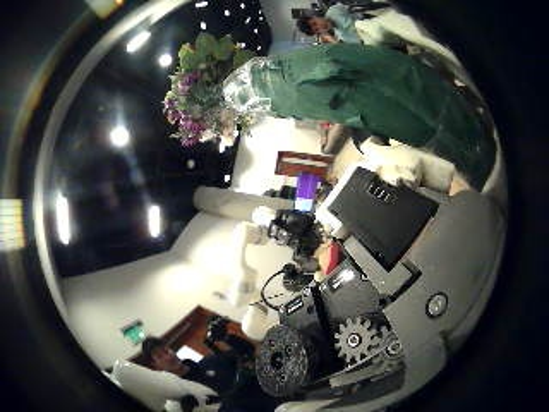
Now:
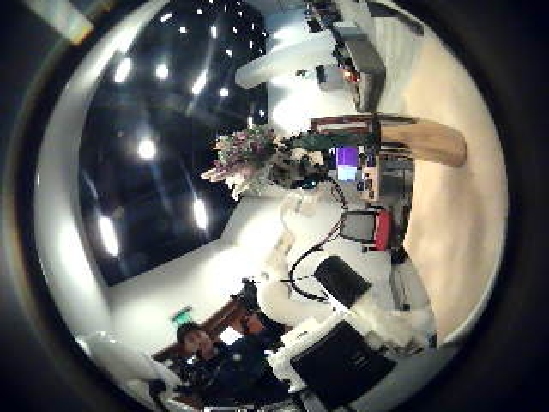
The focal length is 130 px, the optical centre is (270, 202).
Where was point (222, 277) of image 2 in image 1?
[171, 293]
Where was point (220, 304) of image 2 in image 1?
[171, 322]
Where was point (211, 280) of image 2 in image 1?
[162, 295]
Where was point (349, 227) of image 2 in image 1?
hidden
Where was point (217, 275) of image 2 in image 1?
[167, 290]
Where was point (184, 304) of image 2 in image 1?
[134, 317]
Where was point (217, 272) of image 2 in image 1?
[167, 286]
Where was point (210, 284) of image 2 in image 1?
[160, 298]
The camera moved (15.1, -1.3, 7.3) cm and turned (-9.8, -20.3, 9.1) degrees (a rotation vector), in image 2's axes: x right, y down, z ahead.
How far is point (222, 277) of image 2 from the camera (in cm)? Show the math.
Match in image 1: (171, 293)
Lens distortion: too large to triangulate
Estimated depth ~ 182.3 cm
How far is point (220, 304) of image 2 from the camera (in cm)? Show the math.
Match in image 1: (171, 322)
Lens distortion: too large to triangulate
Estimated depth ~ 130.5 cm
